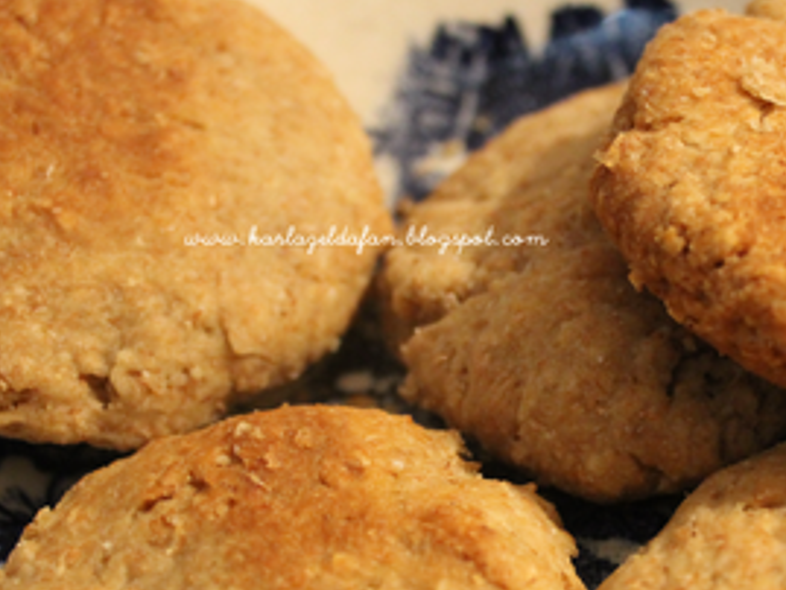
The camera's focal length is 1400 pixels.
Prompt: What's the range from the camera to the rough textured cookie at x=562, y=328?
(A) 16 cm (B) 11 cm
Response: A

